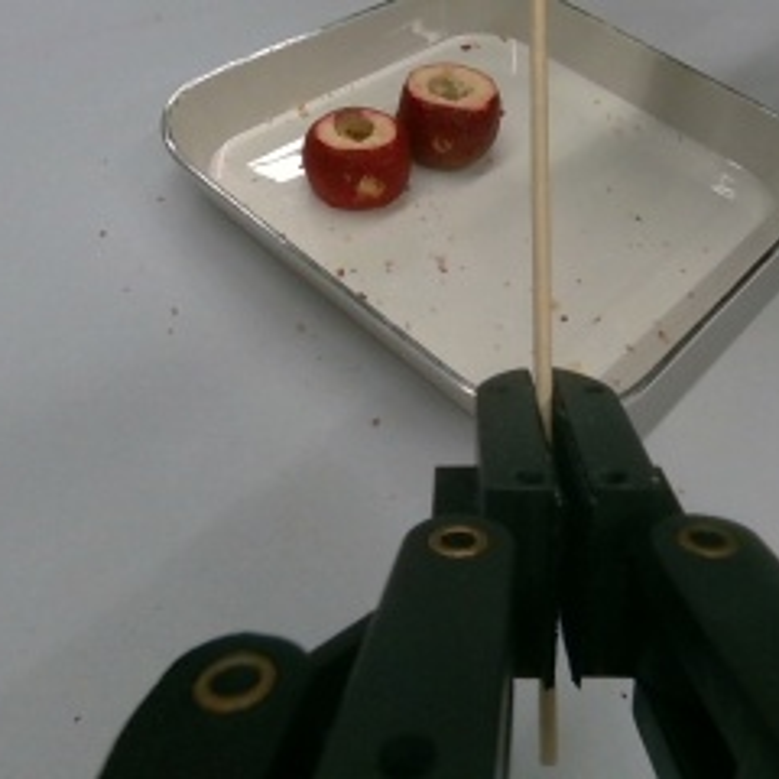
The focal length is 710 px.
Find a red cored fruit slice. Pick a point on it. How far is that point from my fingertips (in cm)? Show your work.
Where the fingertips would meet: at (528, 429), depth: about 11.2 cm
Red cored fruit slice: at (355, 154), depth: about 18.1 cm
Forward = object depth - fingertip depth = 18.1 - 11.2 = 6.9 cm
Right of the fingertips: about -3.8 cm
Down from the fingertips: about -6.7 cm
Distance = sqrt(forward^2 + right^2 + down^2) = sqrt(6.9^2 + (-3.8)^2 + (-6.7)^2) = 10.3 cm
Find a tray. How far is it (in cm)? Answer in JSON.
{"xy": [689, 180], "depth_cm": 22.1}
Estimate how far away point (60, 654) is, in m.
0.123
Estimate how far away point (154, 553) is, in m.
0.135
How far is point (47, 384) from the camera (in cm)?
15.5
